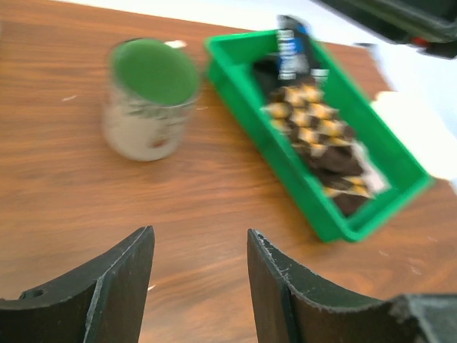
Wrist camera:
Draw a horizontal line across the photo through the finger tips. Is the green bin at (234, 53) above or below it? above
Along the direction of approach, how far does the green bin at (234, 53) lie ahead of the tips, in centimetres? around 43.3 cm
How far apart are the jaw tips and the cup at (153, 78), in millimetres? around 293 mm
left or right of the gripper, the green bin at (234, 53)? right
